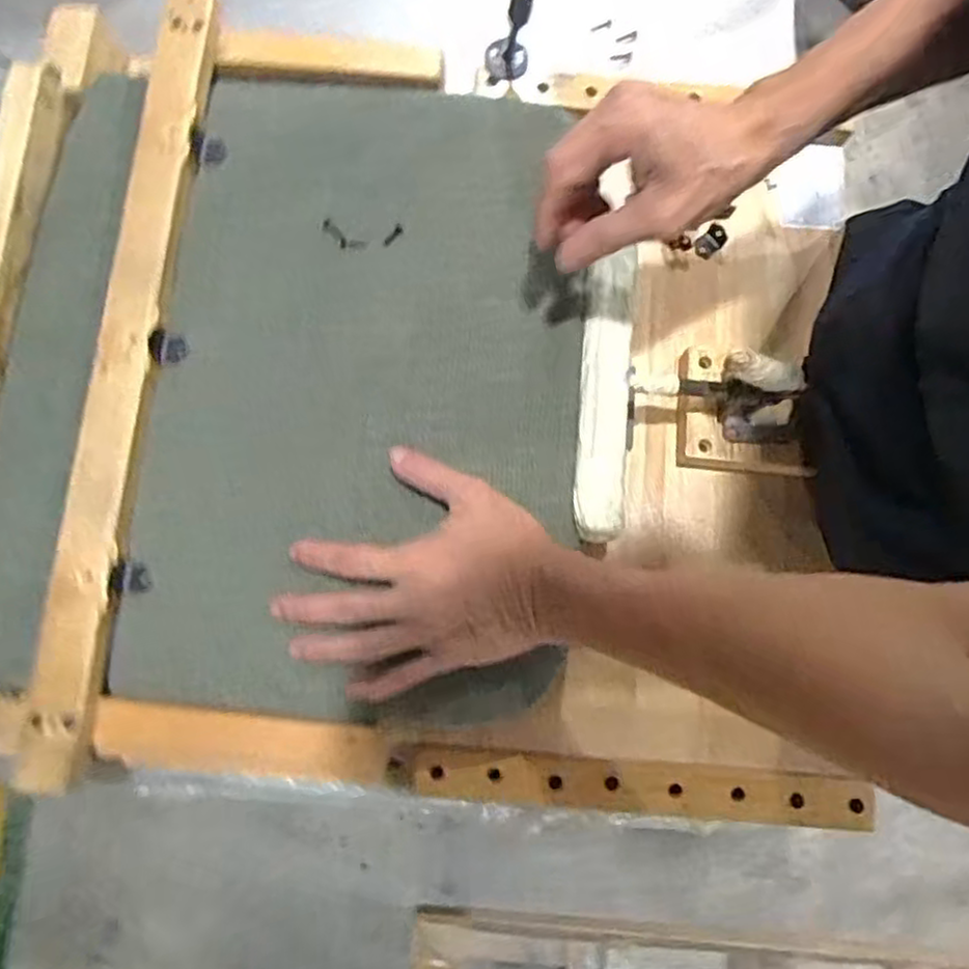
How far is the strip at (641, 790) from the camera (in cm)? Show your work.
Endpoints: (411, 773), (874, 805)
Actual size ≈ 30.5 cm
Apparent size = √((874 - 411)² + (805 - 773)²) = 464 px
Focal length ≈ 730 px
Distance = focal length · actual size / apparent size = 730 · 30.5 / 464 = 48.0 cm
